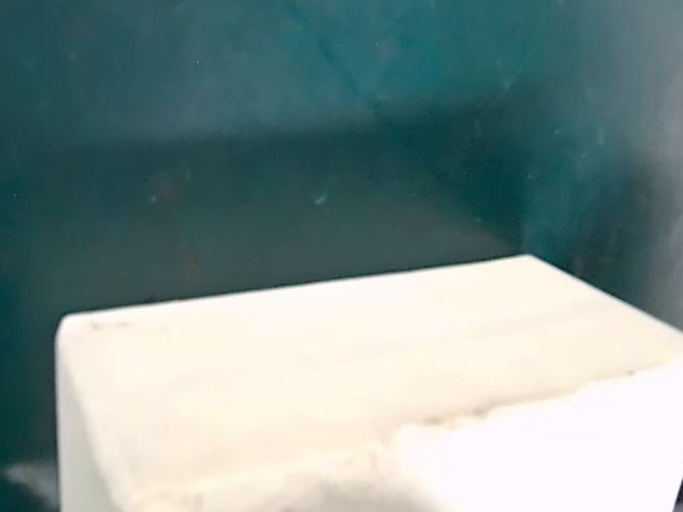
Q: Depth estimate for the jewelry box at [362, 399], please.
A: 81 millimeters
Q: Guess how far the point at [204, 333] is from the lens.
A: 87 millimeters
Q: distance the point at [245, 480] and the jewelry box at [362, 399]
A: 17 millimeters
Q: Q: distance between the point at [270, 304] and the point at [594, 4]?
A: 66 millimeters
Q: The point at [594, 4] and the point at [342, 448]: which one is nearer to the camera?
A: the point at [342, 448]
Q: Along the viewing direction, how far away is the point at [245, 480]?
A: 69 millimeters
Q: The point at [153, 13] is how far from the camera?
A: 78 millimeters
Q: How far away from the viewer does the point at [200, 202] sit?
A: 89 millimeters
